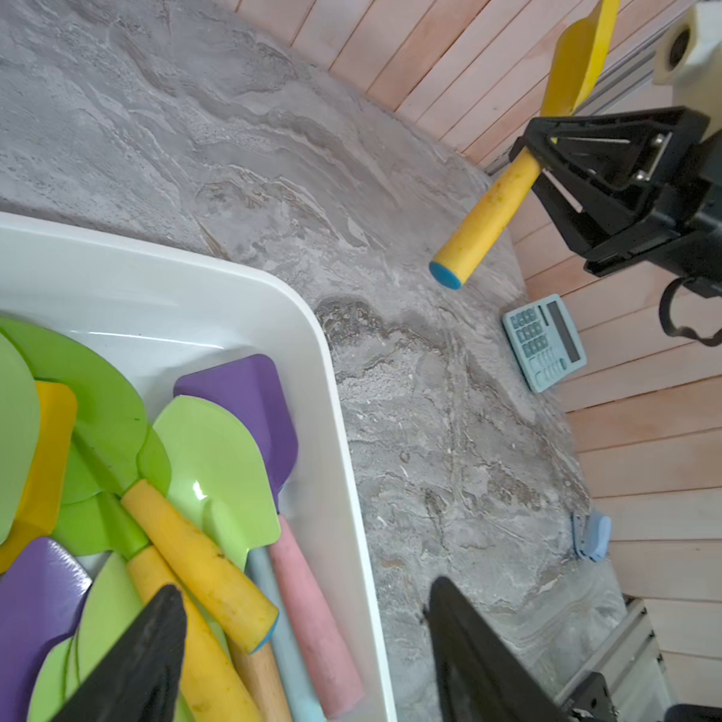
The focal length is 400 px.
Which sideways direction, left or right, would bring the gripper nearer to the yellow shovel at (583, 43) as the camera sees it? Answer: right
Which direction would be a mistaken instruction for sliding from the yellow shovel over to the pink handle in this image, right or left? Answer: right
